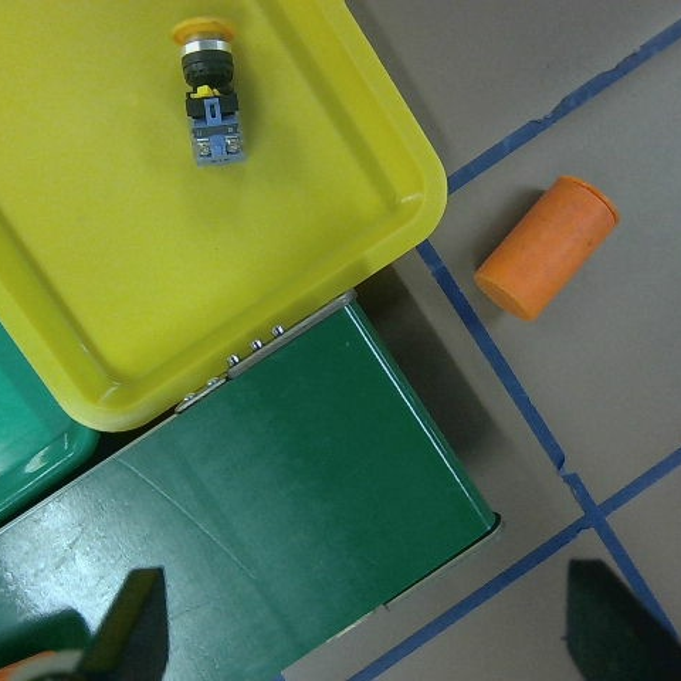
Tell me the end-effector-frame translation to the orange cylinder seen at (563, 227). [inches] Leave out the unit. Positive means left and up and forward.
[-5.3, 3.9, 9.4]

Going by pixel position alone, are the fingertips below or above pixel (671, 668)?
above

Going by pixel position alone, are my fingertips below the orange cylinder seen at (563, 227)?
yes

